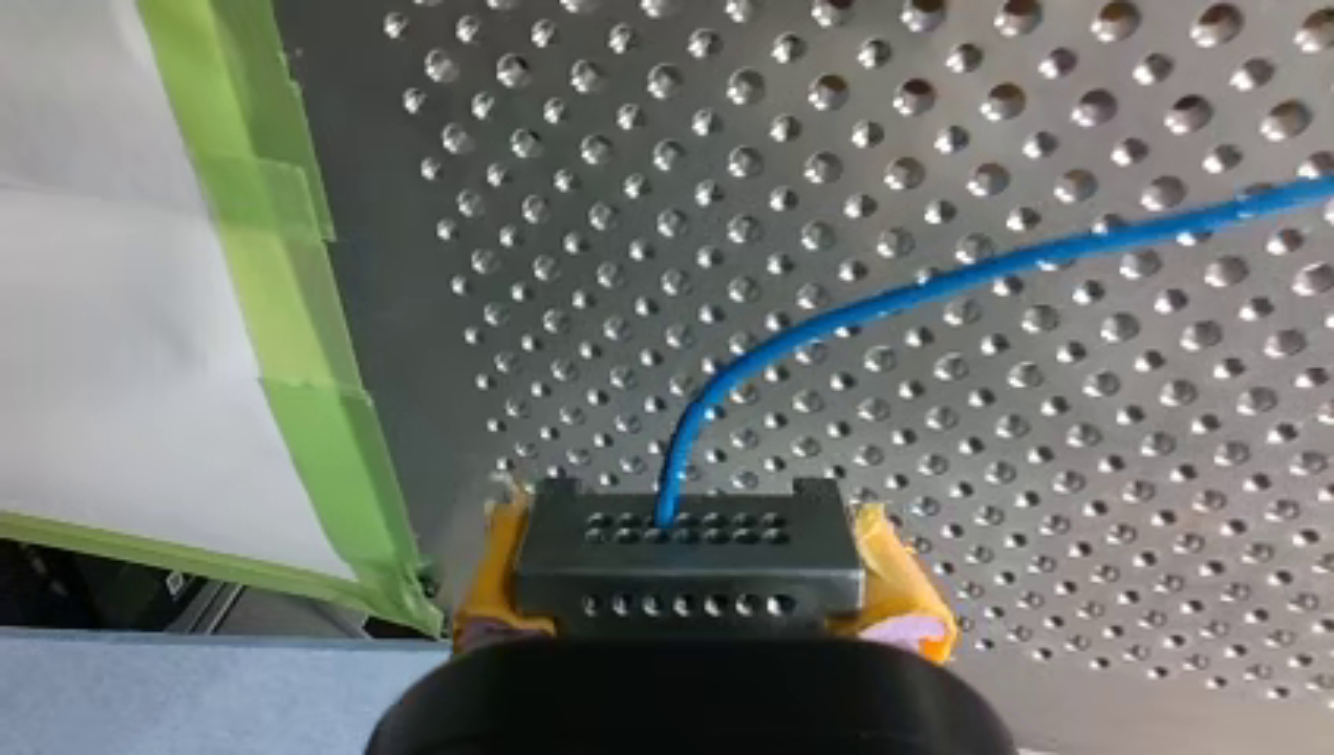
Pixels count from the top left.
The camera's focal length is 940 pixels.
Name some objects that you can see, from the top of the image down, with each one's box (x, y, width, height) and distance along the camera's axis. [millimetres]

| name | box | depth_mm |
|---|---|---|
| white sheet | [0, 0, 352, 579] | 379 |
| green tape | [82, 0, 358, 632] | 278 |
| green tape | [0, 513, 381, 100] | 482 |

